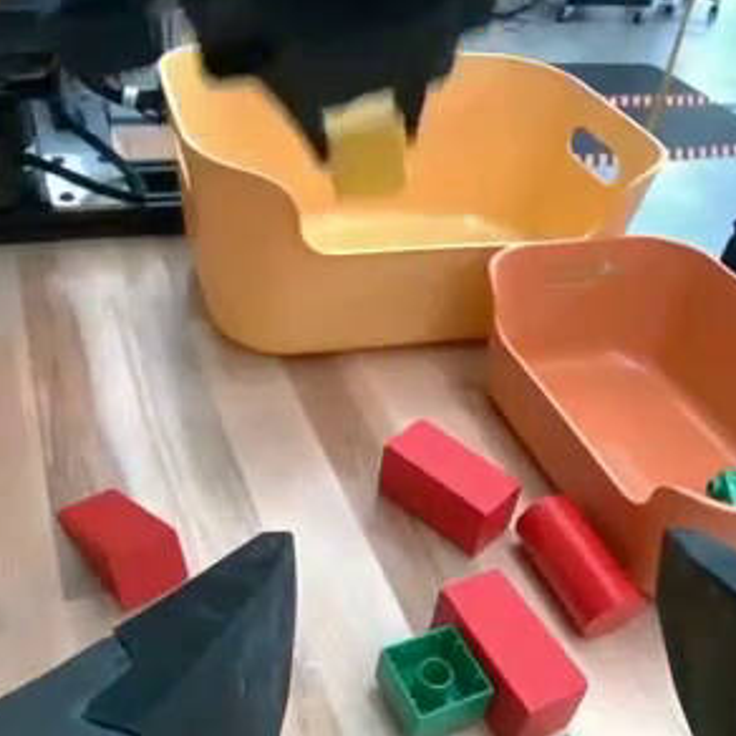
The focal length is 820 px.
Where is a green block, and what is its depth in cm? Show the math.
Location: (437, 689)
Endpoints: (411, 639), (456, 729)
Span in pixels = √((456 − 411)² + (729 − 639)²) = 101 px
Real span ≈ 3.6 cm
Depth = focal length × real span / span in pixels = 820 × 3.6 / 101 = 29.2 cm
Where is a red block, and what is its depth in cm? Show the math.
Location: (442, 480)
Endpoints: (424, 517), (470, 451)
Span in pixels = √((470 − 424)² + (517 − 451)²) = 80 px
Real span ≈ 3.8 cm
Depth = focal length × real span / span in pixels = 820 × 3.8 / 80 = 39.0 cm
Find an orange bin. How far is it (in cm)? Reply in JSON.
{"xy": [666, 384], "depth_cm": 49.4}
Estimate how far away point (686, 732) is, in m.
0.326
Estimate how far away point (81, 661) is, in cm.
7.1
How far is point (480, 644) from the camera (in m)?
0.307
